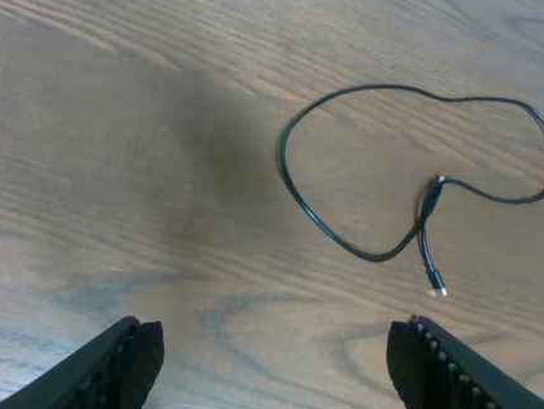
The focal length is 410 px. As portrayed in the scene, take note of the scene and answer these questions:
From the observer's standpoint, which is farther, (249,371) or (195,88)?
(195,88)

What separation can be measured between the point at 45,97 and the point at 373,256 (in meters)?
0.324

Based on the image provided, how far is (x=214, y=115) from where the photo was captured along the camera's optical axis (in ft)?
1.261

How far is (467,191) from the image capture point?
0.445 meters

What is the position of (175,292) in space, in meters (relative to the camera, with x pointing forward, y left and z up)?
(0.329, 0.077, -0.070)

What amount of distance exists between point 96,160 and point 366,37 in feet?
1.073

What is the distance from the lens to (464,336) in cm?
39.2

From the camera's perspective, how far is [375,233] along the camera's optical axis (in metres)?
0.397

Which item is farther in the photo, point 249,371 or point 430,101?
point 430,101

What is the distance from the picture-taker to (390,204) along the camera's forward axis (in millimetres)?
411

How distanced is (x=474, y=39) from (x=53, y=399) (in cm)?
60.0

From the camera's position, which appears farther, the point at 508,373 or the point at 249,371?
the point at 508,373

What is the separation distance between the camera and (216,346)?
0.327 m

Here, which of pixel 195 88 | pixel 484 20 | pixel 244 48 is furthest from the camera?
pixel 484 20

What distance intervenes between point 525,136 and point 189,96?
1.343ft

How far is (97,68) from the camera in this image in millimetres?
365

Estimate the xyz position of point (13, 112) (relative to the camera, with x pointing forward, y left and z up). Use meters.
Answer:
(0.333, 0.212, 0.075)

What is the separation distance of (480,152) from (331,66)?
201 mm

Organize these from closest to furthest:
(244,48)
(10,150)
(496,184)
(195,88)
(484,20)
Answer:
1. (10,150)
2. (195,88)
3. (244,48)
4. (496,184)
5. (484,20)

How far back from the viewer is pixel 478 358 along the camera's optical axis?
72 millimetres

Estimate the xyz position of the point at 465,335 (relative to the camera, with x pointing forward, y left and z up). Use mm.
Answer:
(393, -187, -127)

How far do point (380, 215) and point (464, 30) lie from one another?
301 millimetres

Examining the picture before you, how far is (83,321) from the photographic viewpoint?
0.305 m
